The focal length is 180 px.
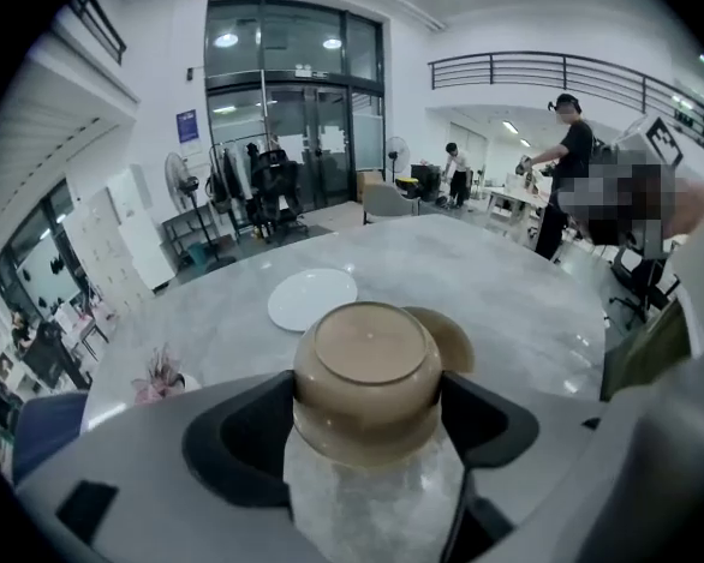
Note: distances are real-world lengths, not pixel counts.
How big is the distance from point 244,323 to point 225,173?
9.987ft

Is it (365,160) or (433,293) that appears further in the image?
(365,160)

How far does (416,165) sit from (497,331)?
4584 millimetres

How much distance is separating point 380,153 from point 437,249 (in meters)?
4.472

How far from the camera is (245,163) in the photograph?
89.36 inches

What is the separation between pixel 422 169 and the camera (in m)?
3.510

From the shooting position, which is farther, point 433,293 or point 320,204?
point 320,204

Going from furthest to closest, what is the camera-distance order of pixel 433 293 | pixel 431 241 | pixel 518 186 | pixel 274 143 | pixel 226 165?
pixel 274 143 → pixel 226 165 → pixel 518 186 → pixel 431 241 → pixel 433 293

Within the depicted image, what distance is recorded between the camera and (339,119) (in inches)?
114.61

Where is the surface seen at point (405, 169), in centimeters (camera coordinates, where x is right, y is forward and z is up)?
(126.3, 390.3, 274.7)

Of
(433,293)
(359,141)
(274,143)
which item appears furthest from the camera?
(359,141)

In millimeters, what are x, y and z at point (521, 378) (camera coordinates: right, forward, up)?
(214, 156, -125)

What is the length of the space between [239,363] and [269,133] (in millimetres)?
3523

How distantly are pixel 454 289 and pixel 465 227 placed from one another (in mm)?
371

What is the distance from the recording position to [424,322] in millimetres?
203

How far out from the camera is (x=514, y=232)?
50.81 inches

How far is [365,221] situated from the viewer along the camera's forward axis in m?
1.680

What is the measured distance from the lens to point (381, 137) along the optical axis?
3550mm

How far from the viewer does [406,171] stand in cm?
393.2

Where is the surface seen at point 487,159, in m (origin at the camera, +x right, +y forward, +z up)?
(4.841, 4.848, 4.567)

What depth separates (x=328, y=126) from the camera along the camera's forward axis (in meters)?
2.903

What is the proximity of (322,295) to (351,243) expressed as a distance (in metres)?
0.219

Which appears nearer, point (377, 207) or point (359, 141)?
point (377, 207)
